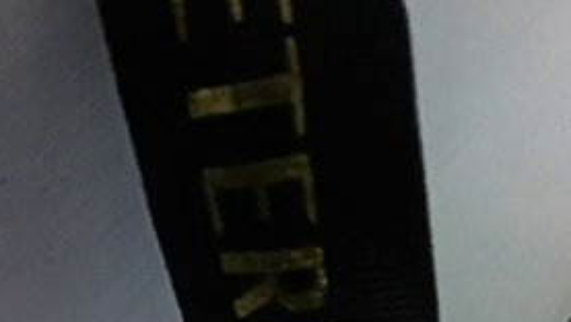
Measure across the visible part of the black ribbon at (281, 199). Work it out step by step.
True size ≈ 2.7 cm
Opposite edges: (154, 222), (420, 175)
Size in pixels = √((420 - 154)² + (222 - 175)²) = 270 px
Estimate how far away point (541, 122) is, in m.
0.16
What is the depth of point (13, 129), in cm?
6.1
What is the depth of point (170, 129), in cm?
6.4
